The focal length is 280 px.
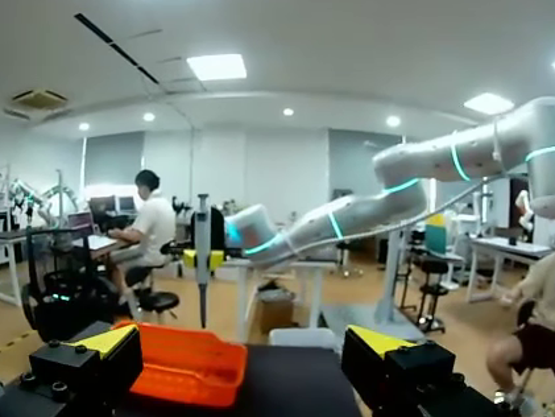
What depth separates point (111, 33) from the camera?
72.79 inches

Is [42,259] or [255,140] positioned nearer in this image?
[42,259]

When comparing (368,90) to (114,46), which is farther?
(368,90)

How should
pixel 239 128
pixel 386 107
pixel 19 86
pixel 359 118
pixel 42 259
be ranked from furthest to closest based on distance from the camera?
pixel 239 128 → pixel 359 118 → pixel 386 107 → pixel 19 86 → pixel 42 259

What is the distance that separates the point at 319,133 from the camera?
5304mm

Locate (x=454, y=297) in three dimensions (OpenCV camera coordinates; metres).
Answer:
(2.339, 1.086, 2.980)

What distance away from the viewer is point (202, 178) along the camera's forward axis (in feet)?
16.880

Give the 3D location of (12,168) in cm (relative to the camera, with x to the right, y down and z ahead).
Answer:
(-452.8, -81.8, 318.4)

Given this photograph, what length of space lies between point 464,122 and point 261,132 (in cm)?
376.5

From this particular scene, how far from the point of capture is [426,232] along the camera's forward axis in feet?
7.729

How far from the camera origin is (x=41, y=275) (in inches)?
46.97

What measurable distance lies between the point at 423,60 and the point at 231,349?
10.323ft

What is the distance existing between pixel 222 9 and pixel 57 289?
2.389 meters

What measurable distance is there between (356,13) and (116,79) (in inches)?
112.98

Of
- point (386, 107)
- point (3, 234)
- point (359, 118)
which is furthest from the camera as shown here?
point (359, 118)

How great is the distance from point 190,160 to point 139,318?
3.591m

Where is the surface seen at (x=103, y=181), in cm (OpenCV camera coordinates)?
(-374.7, -64.7, 522.4)

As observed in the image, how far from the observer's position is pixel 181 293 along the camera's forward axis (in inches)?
117.00

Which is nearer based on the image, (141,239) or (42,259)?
(42,259)

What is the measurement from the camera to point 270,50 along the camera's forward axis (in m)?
2.598

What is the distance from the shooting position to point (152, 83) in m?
3.193

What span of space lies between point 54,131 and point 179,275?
3.983 m

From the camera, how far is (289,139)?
527.3 centimetres
